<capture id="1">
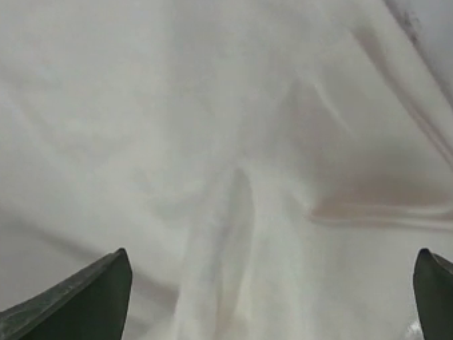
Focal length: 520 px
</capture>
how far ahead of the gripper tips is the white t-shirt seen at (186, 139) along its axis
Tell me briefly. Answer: Roughly 10.8 cm.
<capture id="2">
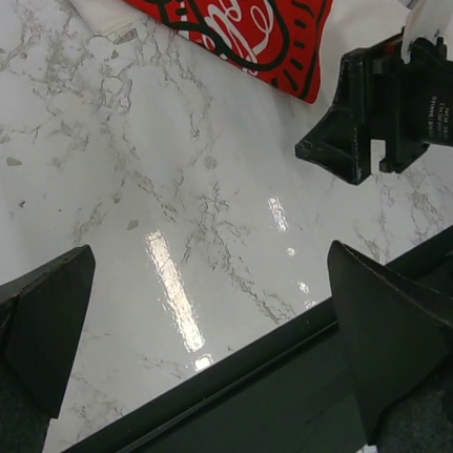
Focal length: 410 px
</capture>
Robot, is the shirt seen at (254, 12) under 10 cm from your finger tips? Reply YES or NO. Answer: NO
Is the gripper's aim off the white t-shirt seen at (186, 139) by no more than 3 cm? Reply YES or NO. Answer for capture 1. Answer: NO
